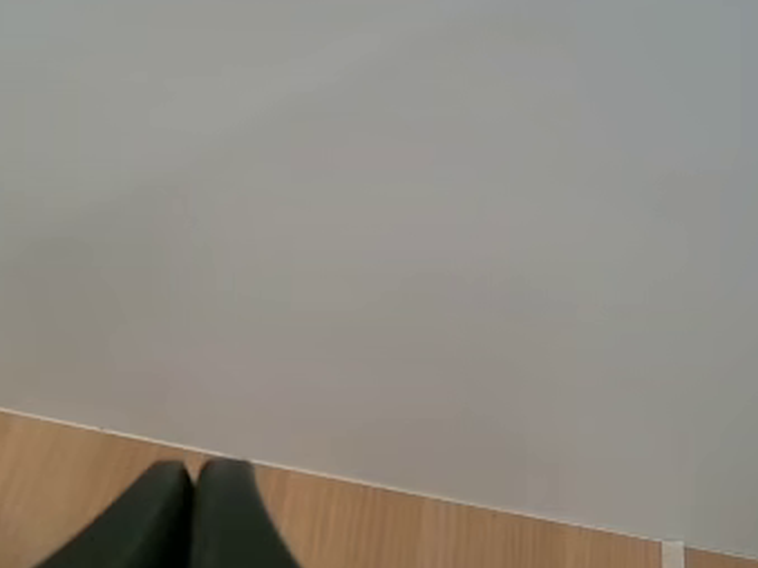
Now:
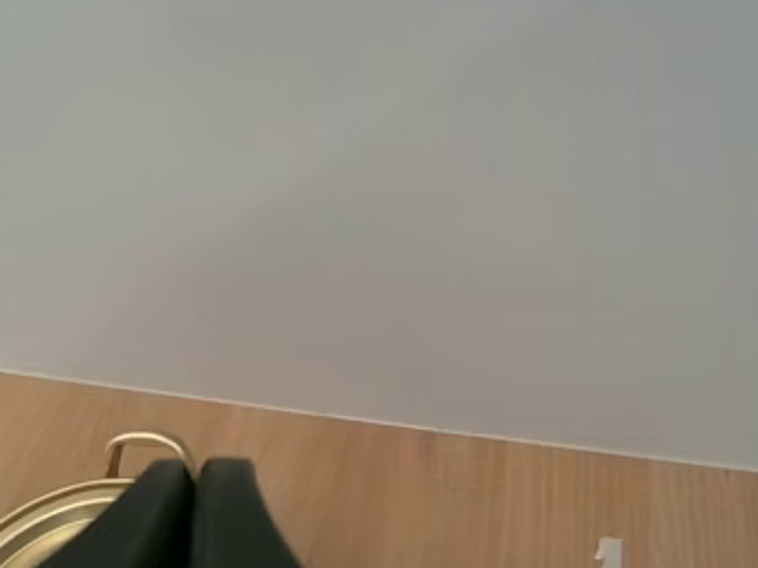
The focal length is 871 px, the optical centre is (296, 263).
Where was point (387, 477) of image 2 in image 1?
hidden
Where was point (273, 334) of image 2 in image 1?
[51, 358]
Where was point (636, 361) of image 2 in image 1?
[409, 417]
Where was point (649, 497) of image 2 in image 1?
[418, 536]
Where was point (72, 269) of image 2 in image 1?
out of view
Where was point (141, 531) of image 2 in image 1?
on the gripper
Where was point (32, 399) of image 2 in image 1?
out of view
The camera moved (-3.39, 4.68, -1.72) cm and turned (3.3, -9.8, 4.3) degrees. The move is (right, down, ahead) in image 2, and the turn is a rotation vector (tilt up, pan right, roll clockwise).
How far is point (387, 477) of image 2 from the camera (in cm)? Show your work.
In image 1: hidden, so can't triangulate
Depth ≈ 55.7 cm
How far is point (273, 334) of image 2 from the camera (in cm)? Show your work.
In image 1: (51, 358)
Lens distortion: small
With the camera's turn undone = (51, 358) rotated by (-3.3, 9.8, -4.3) degrees = (214, 418)
Parallax in y = 418 − 334 = 84 px
Pixels from centre = 418 − 263 = 155 px
Depth = (focal length × move down − pixels from centre × move ahead) / parallax = (871 × 4.68 − 155 × (-1.72)) / 84 = (4076.28 − (-266.6)) / 84 = 4342.88 / 84 = 51.7 cm
